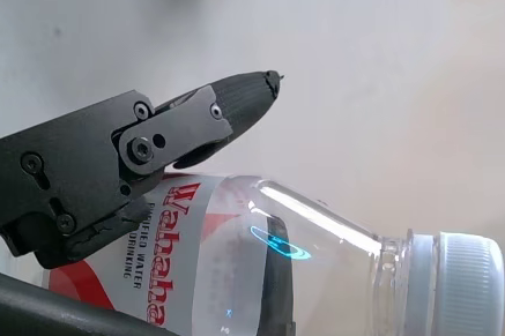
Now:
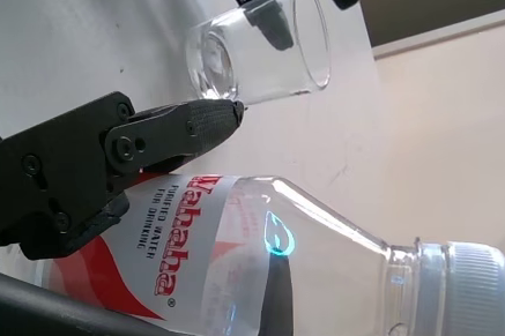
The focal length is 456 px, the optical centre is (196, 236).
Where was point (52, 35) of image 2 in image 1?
out of view
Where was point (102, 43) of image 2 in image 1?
out of view
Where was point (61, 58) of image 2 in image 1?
out of view
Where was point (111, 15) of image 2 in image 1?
out of view
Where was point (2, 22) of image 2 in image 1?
out of view
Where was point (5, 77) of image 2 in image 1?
out of view
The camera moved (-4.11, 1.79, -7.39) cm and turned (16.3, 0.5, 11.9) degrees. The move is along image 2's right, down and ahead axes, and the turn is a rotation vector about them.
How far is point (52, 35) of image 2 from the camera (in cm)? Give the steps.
Match in image 1: out of view, so can't triangulate
Depth by eye ≈ 22.2 cm
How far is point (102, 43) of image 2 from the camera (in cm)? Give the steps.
Match in image 1: out of view, so can't triangulate
Depth by eye ≈ 25.1 cm
